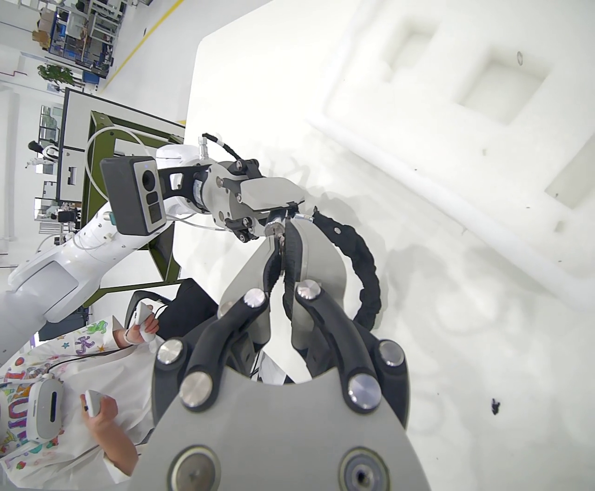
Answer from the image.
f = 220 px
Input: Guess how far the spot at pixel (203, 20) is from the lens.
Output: 1844 millimeters
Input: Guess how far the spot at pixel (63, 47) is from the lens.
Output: 3851 millimeters
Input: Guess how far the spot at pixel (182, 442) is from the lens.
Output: 50 millimeters
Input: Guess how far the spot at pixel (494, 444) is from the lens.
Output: 178 millimeters
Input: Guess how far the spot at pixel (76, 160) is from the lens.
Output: 1537 millimeters
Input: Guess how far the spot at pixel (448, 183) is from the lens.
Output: 176 millimeters
